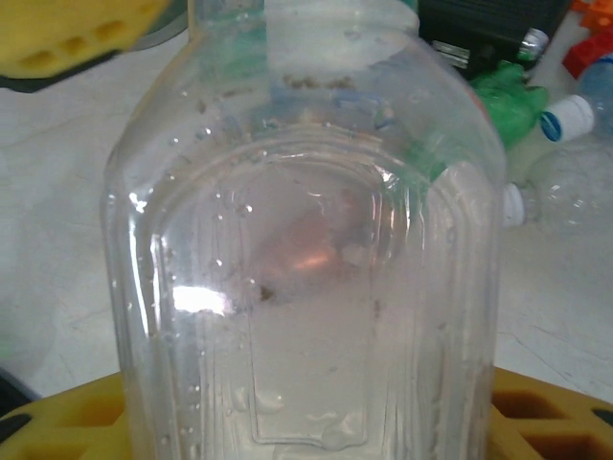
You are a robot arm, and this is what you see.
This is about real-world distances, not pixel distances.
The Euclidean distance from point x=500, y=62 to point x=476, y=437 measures 31.0 cm.
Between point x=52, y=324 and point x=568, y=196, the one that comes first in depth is point x=568, y=196.
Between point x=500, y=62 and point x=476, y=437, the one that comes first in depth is point x=476, y=437.
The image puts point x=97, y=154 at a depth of 43.6 cm.
